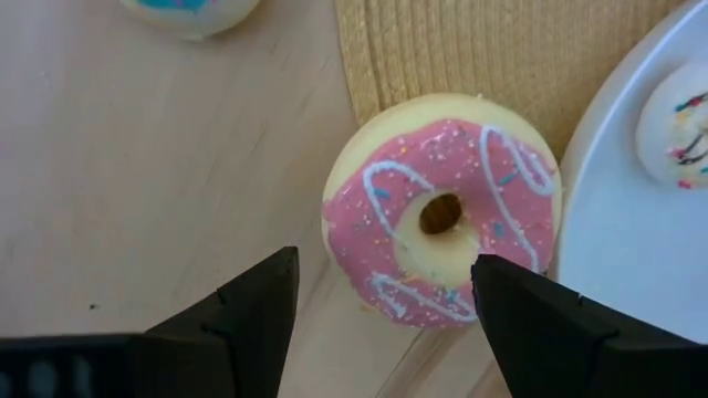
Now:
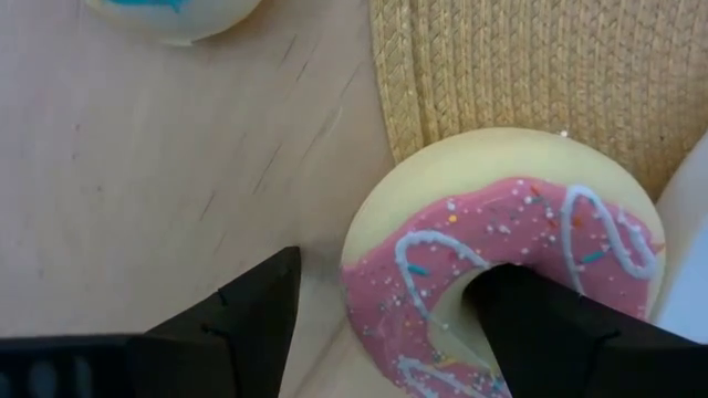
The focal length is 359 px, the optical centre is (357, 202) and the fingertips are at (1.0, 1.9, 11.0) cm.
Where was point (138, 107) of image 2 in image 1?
[159, 89]
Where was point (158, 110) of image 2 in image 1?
[174, 91]
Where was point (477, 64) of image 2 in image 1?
[418, 53]
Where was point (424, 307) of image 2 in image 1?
[389, 226]
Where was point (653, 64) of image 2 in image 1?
[549, 52]
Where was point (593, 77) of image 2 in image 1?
[506, 62]
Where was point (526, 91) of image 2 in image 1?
[457, 72]
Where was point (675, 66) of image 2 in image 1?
[565, 54]
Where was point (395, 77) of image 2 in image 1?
[357, 63]
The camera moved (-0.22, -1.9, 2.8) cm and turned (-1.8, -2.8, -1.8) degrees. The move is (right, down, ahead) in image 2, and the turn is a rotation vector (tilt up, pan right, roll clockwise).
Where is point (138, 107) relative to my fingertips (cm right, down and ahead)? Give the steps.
Same point in image 1: (159, 89)
Lens distortion: small
Corrected for the turn = (159, 89) rotated by (1.8, 2.8, 1.8) degrees = (183, 74)
Disparity in x = 183 - 138 = 45 px
Pixels from centre = 183 - 357 = -174 px
Depth = (focal length * move right - pixels from centre * move ahead) / disparity = (359 * (-0.22) - (-174) * 2.8) / 45 = (-78.98 - (-487.2)) / 45 = 408.22 / 45 = 9.1 cm
Right of the camera = (x - centre x) * depth / focal length = (138 - 357) * 9.1 / 359 = -5.6 cm
Down from the camera = (y - centre y) * depth / focal length = (107 - 202) * 9.1 / 359 = -2.4 cm
Offset = (right, down, depth) - fingertips = (-5.6, -2.4, 9.1) - (1.0, 1.9, 11.0) = (-6.6, -4.3, -1.9) cm
Between the fingers? no
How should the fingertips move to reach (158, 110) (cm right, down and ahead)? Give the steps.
Same point in image 1: (174, 91)
Lens distortion: small
Corrected for the turn = (174, 91) rotated by (1.8, 2.8, 1.8) degrees = (197, 76)
Disparity in x = 197 - 158 = 39 px
Pixels from centre = 197 - 357 = -160 px
Depth = (focal length * move right - pixels from centre * move ahead) / disparity = (359 * (-0.22) - (-160) * 2.8) / 39 = (-78.98 - (-448)) / 39 = 369.02 / 39 = 9.5 cm
Right of the camera = (x - centre x) * depth / focal length = (158 - 357) * 9.5 / 359 = -5.3 cm
Down from the camera = (y - centre y) * depth / focal length = (110 - 202) * 9.5 / 359 = -2.4 cm
Offset = (right, down, depth) - fingertips = (-5.3, -2.4, 9.5) - (1.0, 1.9, 11.0) = (-6.3, -4.3, -1.5) cm
Between the fingers? no
